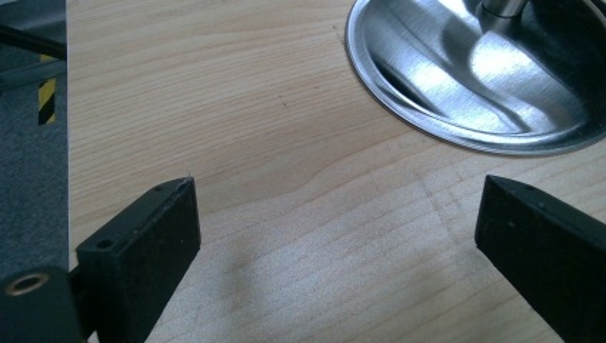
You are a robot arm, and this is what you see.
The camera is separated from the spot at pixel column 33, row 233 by 78.5 centimeters.
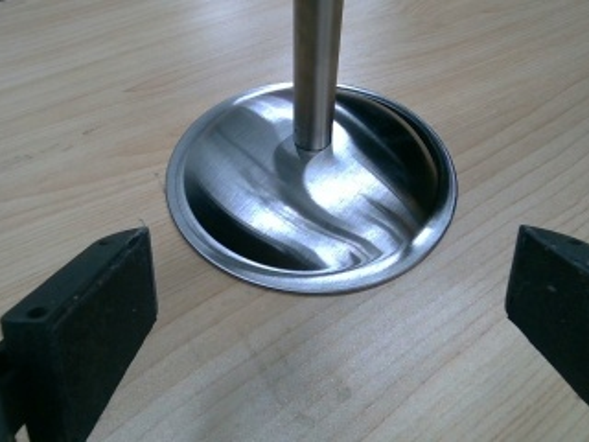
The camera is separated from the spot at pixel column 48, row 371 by 6.0 centimeters.
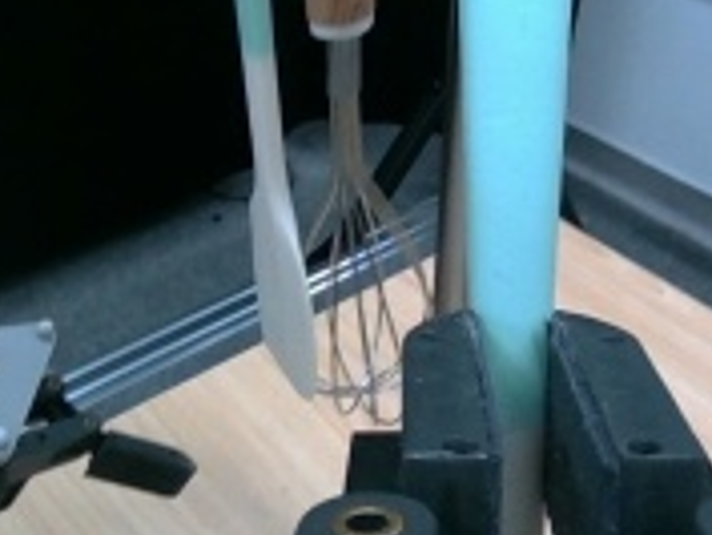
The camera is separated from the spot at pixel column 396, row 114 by 187.4 centimeters.
